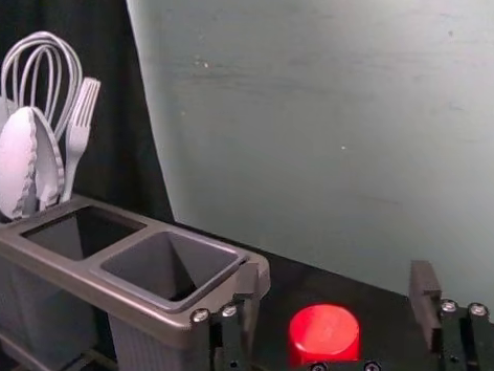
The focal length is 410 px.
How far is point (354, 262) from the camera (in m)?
0.831
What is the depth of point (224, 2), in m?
0.821
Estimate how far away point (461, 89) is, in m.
0.640
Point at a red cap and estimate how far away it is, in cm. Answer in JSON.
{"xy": [323, 332], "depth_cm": 16.7}
